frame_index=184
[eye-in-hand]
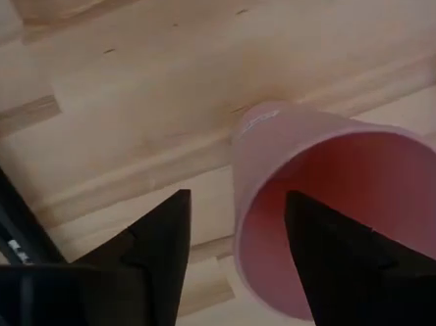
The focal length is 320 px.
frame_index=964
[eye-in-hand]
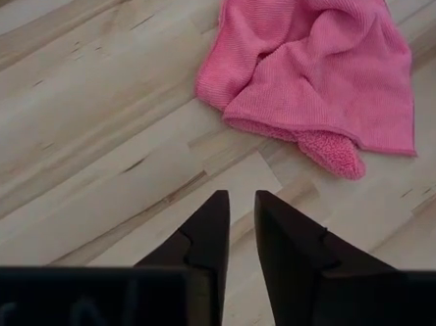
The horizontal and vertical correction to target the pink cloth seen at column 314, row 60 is 7.6 centimeters to the right and 3.7 centimeters up.
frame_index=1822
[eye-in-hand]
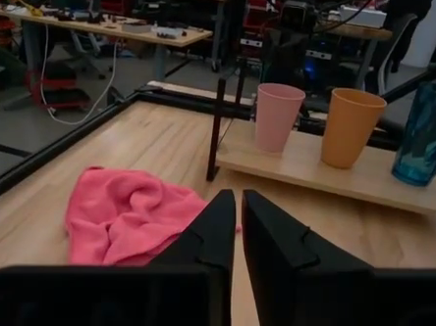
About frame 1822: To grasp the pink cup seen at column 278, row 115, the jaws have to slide right.
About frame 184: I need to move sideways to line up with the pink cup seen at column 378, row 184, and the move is 6.5 centimeters to the right.
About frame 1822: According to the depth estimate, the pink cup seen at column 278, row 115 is 53.6 centimeters from the camera.
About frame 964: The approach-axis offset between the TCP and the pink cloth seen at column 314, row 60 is 18.7 centimeters.
